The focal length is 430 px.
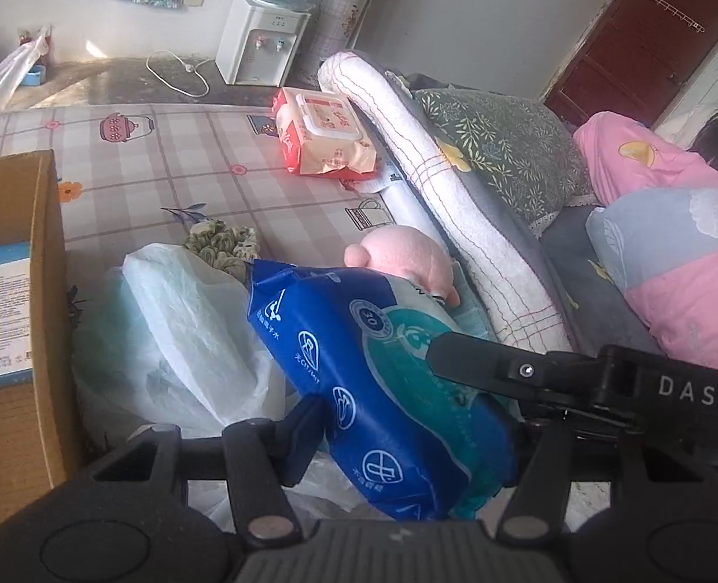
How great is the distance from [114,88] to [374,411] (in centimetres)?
164.3

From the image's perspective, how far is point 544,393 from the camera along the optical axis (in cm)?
12.0

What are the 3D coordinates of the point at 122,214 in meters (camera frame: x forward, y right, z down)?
(0.390, -0.243, -0.078)

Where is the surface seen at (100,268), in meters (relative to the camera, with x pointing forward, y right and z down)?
(0.341, -0.236, -0.022)

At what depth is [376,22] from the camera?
5.568 feet

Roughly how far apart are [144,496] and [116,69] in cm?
180.6

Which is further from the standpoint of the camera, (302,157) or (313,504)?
(302,157)

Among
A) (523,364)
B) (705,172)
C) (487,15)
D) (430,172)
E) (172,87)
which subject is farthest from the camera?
(487,15)

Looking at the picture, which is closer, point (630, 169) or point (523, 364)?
point (523, 364)

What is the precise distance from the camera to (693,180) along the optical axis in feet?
2.051

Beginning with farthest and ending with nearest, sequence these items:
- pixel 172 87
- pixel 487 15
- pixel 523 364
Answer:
pixel 487 15, pixel 172 87, pixel 523 364

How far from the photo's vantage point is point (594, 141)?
0.810 meters

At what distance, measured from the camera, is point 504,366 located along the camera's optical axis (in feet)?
0.425

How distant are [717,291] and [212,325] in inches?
23.57

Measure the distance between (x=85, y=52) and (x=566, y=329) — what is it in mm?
1863

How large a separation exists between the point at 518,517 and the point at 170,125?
1.913 ft

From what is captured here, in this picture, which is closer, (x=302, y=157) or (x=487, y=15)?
(x=302, y=157)

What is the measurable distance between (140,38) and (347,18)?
852 millimetres

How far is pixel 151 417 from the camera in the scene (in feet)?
0.691

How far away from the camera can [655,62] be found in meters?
1.817

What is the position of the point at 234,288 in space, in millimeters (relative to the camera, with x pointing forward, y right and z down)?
(266, -79, -2)

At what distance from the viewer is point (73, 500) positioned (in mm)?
59

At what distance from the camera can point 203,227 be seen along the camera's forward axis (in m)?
0.376
